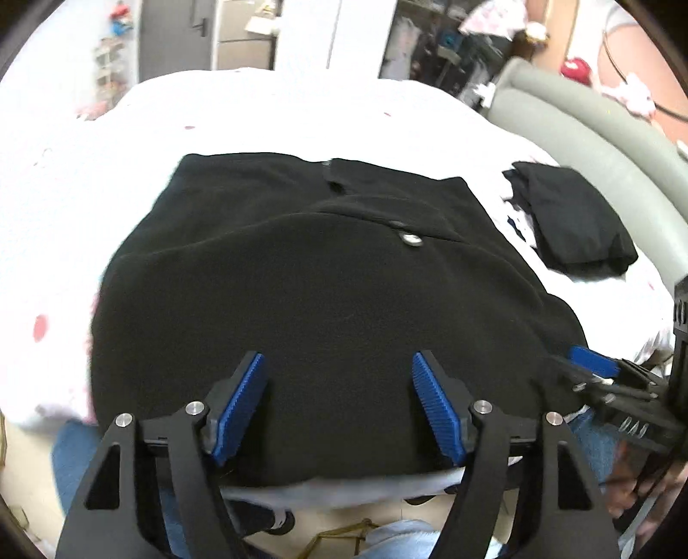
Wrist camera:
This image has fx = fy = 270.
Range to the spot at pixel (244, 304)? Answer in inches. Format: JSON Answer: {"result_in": 5.7}
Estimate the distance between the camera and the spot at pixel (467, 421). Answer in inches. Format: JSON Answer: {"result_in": 2.6}
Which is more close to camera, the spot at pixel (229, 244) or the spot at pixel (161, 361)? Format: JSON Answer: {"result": "spot at pixel (161, 361)"}
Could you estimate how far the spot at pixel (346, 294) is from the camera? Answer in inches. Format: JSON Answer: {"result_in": 6.3}
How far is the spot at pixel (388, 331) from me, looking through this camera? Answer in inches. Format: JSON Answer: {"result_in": 5.8}
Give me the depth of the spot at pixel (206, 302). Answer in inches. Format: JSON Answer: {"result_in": 5.5}
